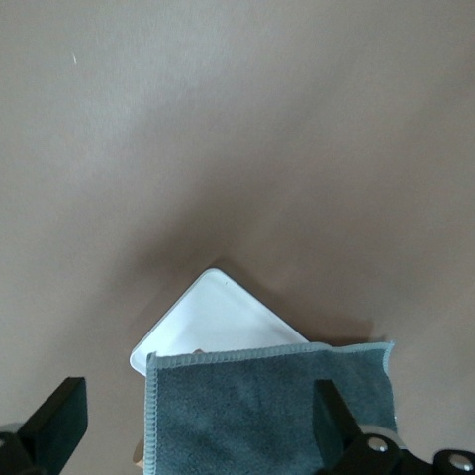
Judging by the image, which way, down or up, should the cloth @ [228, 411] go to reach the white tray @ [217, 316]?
up
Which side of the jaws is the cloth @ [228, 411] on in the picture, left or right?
right
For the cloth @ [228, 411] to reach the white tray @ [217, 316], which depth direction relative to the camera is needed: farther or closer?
farther
